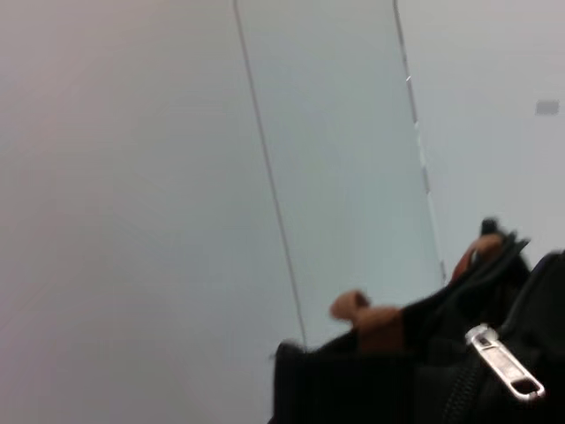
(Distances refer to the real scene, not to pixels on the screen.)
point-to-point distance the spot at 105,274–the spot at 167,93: 194 millimetres
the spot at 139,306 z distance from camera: 500 millimetres
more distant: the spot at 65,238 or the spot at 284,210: The spot at 284,210
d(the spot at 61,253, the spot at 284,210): 287 millimetres
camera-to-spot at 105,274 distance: 477 millimetres
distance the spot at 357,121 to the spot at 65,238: 491 millimetres
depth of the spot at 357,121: 809 millimetres
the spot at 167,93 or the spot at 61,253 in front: The spot at 61,253
